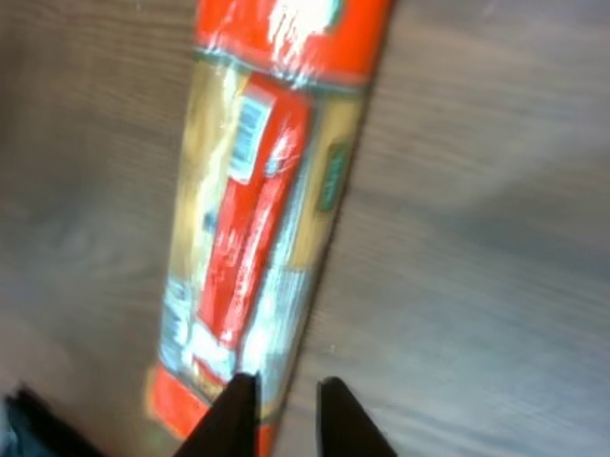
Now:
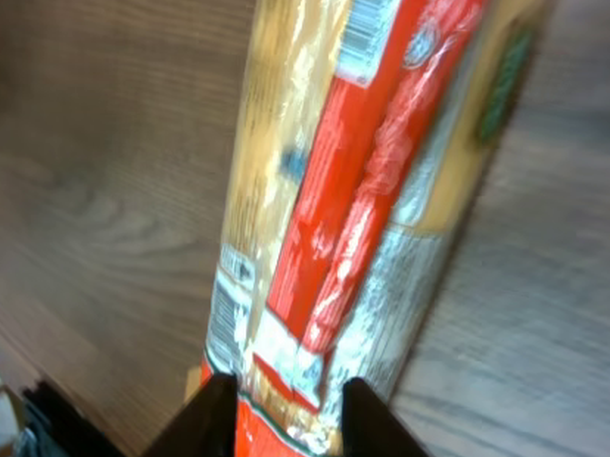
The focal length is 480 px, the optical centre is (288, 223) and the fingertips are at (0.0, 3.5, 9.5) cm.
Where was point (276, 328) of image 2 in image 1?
[204, 333]
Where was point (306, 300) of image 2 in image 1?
[221, 312]
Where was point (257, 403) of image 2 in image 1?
[197, 386]
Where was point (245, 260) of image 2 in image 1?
[182, 285]
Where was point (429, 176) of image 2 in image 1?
[291, 234]
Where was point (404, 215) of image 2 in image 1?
[278, 259]
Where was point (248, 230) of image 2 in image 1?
[185, 265]
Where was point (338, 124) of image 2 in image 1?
[232, 204]
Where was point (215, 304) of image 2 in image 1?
[164, 318]
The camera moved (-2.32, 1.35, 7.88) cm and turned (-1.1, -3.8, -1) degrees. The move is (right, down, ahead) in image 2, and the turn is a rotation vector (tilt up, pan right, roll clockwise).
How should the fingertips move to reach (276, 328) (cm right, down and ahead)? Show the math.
Same point in image 1: (204, 333)
Lens distortion: small
With the camera's turn undone = (204, 333) rotated by (1.1, 3.8, 1) degrees = (235, 321)
Shift in x = 235 − 276 = -41 px
Pixels from centre = 235 − 288 = -53 px
Depth = (focal length × move right − pixels from centre × move ahead) ÷ shift = (480 × (-2.32) − (-53) × 7.88) ÷ (-41) = (-1113.6 − (-417.64)) ÷ (-41) = -695.96 ÷ (-41) = 17.0 cm
Right of the camera = (x − centre x) × depth ÷ focal length = (276 − 288) × 17.0 ÷ 480 = -0.4 cm
Down from the camera = (y − centre y) × depth ÷ focal length = (328 − 223) × 17.0 ÷ 480 = 3.7 cm
Offset = (right, down, depth) − fingertips = (-0.4, 3.7, 17.0) − (0.0, 3.5, 9.5) = (-0.4, 0.2, 7.5) cm
Between the fingers? no
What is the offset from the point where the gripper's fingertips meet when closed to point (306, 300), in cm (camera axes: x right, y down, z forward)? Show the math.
Same point in image 1: (221, 312)
Lens distortion: small
With the camera's turn undone = (221, 312) rotated by (1.1, 3.8, 1) degrees = (252, 301)
Shift in x = 252 − 306 = -54 px
Pixels from centre = 252 − 288 = -36 px
Depth = (focal length × move right − pixels from centre × move ahead) ÷ shift = (480 × (-2.32) − (-36) × 7.88) ÷ (-54) = (-1113.6 − (-283.68)) ÷ (-54) = -829.92 ÷ (-54) = 15.4 cm
Right of the camera = (x − centre x) × depth ÷ focal length = (306 − 288) × 15.4 ÷ 480 = 0.6 cm
Down from the camera = (y − centre y) × depth ÷ focal length = (300 − 223) × 15.4 ÷ 480 = 2.5 cm
Offset = (right, down, depth) − fingertips = (0.6, 2.5, 15.4) − (0.0, 3.5, 9.5) = (0.6, -1.0, 5.9) cm
Between the fingers? no
